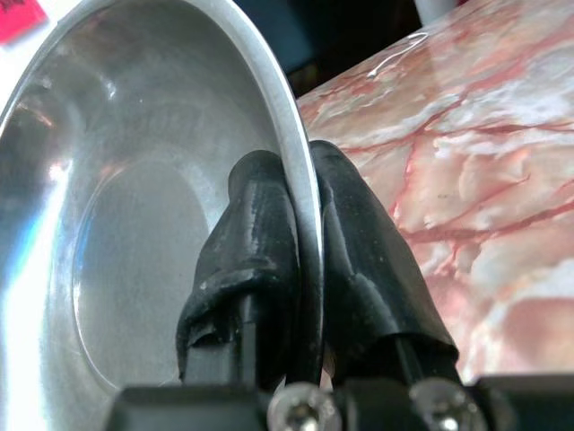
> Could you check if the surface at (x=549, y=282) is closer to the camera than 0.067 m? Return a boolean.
False
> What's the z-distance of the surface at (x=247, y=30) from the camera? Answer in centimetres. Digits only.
8.4
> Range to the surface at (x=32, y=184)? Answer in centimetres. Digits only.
17.7
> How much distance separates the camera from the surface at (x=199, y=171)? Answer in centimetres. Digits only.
13.1
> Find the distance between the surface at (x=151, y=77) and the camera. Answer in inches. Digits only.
5.7
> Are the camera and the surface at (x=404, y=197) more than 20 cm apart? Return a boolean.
True
